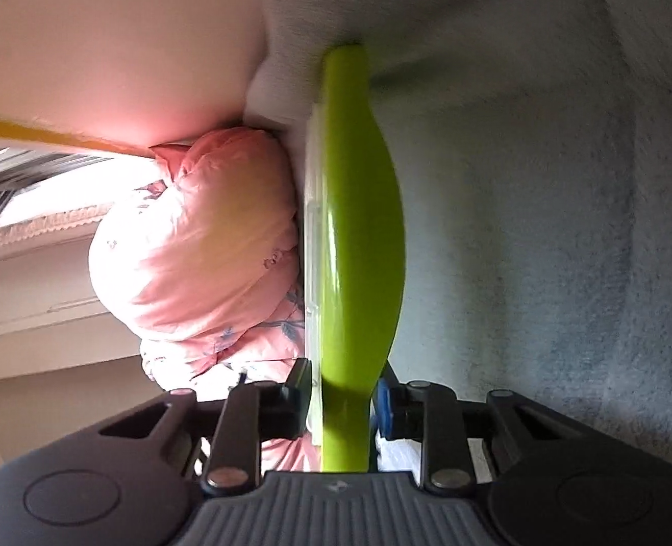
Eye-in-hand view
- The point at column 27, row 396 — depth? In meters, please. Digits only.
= 1.743
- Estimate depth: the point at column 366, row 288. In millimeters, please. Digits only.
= 106
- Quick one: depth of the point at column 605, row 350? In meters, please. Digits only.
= 0.098
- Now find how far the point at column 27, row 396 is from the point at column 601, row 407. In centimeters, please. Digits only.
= 273.9
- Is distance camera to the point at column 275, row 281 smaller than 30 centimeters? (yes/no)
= no
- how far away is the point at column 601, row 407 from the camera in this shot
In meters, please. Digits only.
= 0.100
